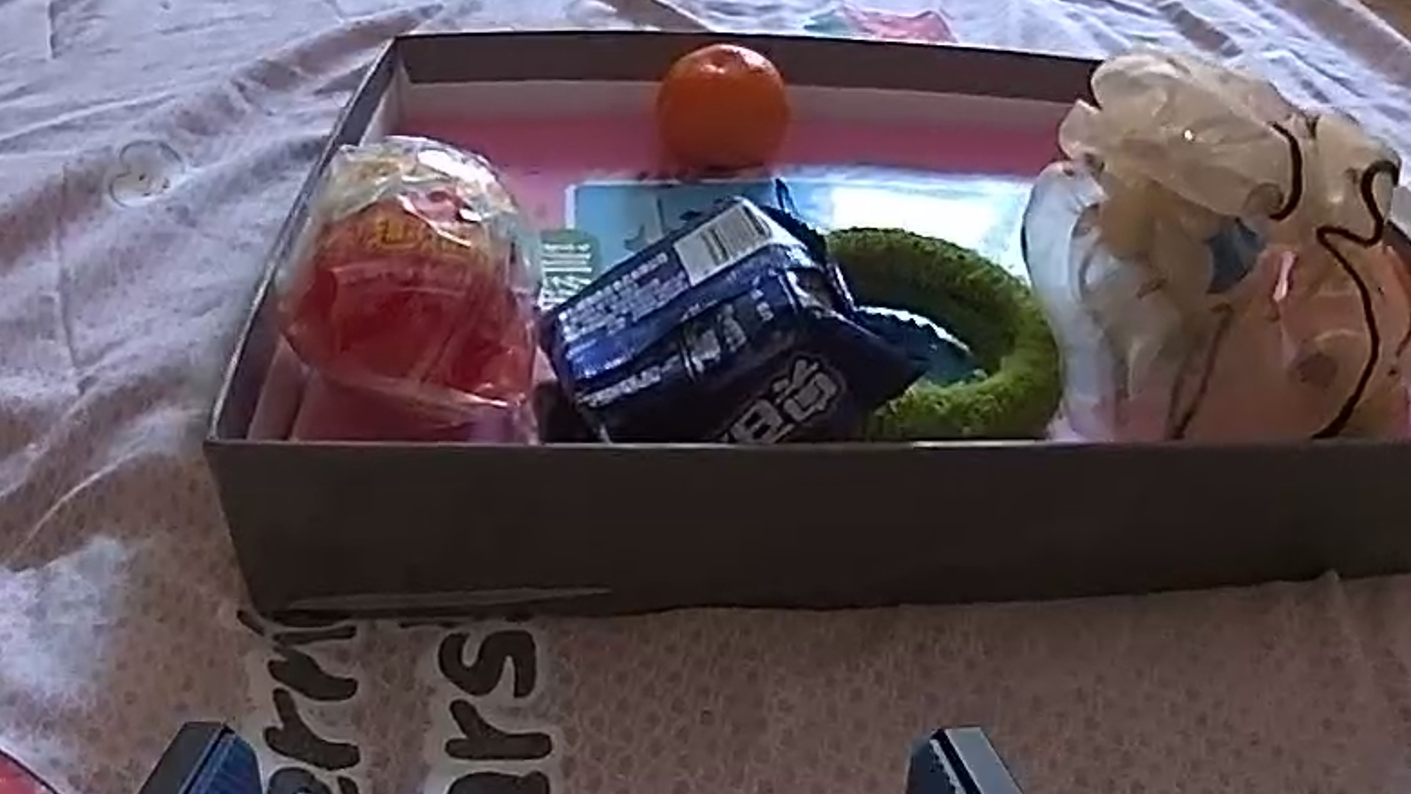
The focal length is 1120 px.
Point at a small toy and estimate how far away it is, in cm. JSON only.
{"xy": [726, 103], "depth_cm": 32.3}
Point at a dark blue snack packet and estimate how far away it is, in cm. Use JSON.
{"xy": [726, 331], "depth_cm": 19.2}
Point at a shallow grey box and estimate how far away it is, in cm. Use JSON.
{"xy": [335, 527], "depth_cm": 18.7}
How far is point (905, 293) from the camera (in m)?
0.254
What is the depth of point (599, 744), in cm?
17.1
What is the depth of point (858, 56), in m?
0.361
